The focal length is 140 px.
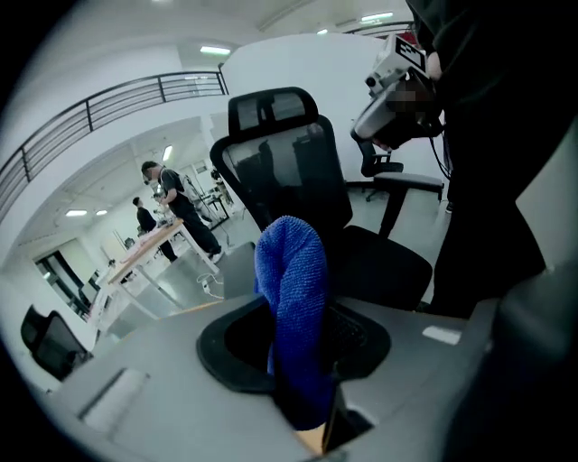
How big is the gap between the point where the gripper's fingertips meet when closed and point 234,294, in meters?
0.152

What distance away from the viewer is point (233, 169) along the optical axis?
448mm

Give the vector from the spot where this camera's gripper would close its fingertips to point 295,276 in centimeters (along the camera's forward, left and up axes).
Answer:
(-3.6, 0.5, 2.5)

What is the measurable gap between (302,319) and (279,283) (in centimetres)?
2.5

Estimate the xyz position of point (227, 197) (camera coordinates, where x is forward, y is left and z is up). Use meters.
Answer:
(3.483, 1.748, 0.814)

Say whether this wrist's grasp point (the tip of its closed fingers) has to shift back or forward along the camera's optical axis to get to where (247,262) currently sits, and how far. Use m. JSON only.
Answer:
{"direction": "forward", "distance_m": 0.158}

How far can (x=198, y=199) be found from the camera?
4.978ft

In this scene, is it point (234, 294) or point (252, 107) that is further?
point (252, 107)

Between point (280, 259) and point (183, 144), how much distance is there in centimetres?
504.1

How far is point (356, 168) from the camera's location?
2147mm

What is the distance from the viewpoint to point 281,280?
0.079 meters

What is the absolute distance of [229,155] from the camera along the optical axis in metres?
0.432

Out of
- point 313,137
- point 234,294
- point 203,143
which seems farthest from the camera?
point 203,143

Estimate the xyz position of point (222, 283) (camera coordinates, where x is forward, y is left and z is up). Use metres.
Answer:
(1.352, 0.757, -0.633)

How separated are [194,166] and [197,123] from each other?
3.816 meters

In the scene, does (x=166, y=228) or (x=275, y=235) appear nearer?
(x=275, y=235)

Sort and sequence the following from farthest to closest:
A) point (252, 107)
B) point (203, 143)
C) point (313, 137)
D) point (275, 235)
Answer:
point (203, 143), point (313, 137), point (252, 107), point (275, 235)

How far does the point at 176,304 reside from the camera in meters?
1.242

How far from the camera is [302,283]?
0.072 m

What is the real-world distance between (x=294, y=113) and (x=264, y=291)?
59.7 cm

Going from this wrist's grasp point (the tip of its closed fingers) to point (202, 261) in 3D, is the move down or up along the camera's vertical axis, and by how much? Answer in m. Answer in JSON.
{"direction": "down", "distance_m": 0.485}

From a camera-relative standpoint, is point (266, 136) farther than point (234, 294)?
Yes

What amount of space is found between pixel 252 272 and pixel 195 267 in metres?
2.145

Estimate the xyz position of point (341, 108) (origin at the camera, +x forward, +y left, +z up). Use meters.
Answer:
(1.655, -0.791, 1.848)

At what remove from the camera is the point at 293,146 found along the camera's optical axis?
19.55 inches

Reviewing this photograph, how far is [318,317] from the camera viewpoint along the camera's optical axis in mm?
70

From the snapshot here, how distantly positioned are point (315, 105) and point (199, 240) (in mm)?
1882
